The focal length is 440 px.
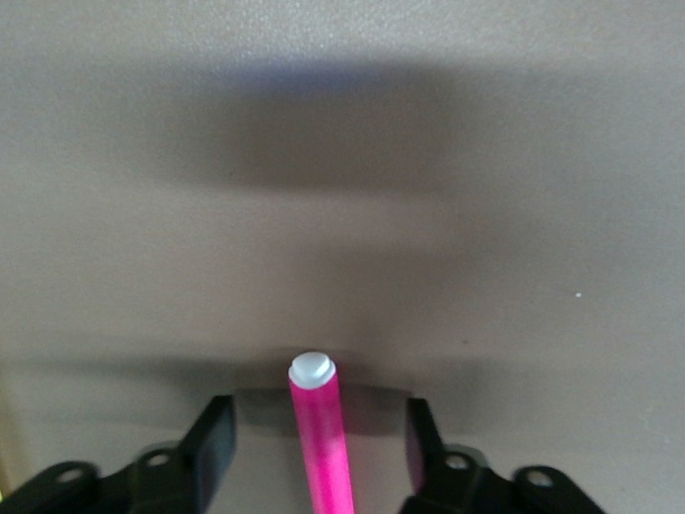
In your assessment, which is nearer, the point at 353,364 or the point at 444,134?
the point at 444,134

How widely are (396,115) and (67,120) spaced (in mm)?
91

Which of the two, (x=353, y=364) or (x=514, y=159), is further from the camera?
(x=353, y=364)

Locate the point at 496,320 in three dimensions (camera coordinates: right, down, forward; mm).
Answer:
(50, 21, 140)

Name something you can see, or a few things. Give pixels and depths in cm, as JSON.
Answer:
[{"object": "magenta-pink pen", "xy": [323, 439], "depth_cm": 14.6}]

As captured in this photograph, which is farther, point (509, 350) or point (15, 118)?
point (509, 350)

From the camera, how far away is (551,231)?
0.422 feet

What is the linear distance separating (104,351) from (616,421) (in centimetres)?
18.3

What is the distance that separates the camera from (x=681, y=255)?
0.427 feet

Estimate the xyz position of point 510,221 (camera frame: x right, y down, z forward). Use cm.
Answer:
(5.0, -1.1, 12.8)

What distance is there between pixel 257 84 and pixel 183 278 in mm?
63

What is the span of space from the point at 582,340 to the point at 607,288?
20 mm

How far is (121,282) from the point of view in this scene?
13.9cm

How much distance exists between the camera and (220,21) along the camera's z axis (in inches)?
4.37

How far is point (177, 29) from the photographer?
112 millimetres

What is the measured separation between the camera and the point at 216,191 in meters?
0.127

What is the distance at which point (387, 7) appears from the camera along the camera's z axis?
0.356ft

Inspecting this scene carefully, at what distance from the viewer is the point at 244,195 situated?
0.418 ft
